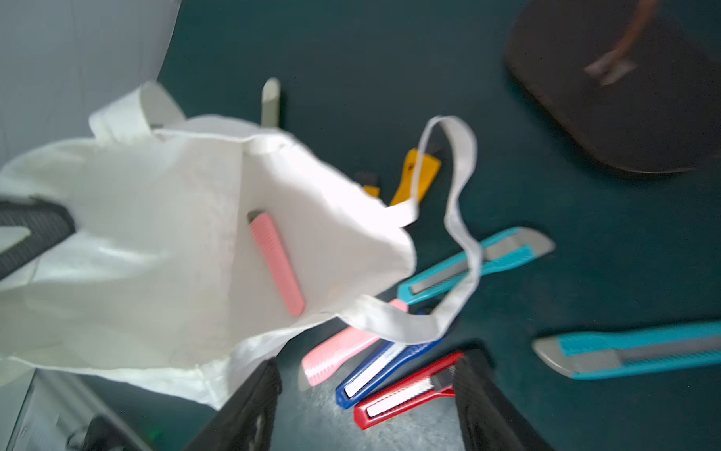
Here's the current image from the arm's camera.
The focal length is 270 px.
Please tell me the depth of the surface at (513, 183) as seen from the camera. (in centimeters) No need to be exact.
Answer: 29 centimeters
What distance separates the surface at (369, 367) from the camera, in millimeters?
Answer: 298 millimeters
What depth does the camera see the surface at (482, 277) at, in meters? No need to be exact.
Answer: 0.28 meters
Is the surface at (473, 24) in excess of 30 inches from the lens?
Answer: no
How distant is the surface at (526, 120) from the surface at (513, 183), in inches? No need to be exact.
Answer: 3 inches
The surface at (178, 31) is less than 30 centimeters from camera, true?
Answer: no
